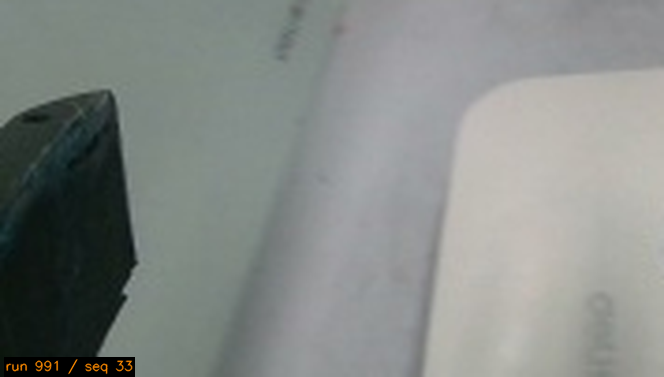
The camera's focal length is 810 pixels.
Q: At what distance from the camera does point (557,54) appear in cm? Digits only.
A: 20.3
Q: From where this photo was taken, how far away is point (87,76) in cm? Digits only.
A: 17.4
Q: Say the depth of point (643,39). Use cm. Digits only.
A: 19.6
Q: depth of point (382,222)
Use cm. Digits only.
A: 19.7
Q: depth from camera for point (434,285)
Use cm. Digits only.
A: 18.3
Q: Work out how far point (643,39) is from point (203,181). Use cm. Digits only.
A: 11.2
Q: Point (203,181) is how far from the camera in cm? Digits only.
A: 19.4
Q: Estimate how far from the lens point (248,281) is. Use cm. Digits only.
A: 20.1
